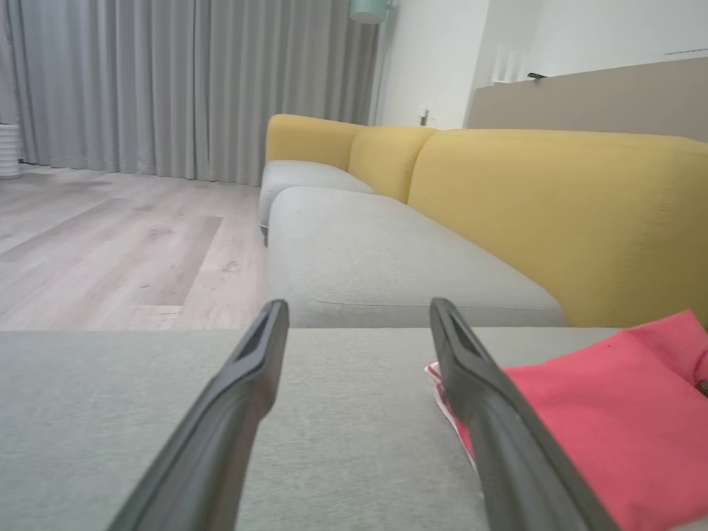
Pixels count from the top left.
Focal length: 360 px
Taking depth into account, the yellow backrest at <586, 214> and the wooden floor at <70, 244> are 183 cm apart.
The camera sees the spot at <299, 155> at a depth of 271 cm.
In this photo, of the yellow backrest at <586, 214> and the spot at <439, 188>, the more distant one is the spot at <439, 188>.
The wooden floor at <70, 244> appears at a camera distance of 149 cm.
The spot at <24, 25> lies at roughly 270 cm from the camera.
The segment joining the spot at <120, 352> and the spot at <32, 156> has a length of 379 cm.
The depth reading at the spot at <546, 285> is 80 cm.
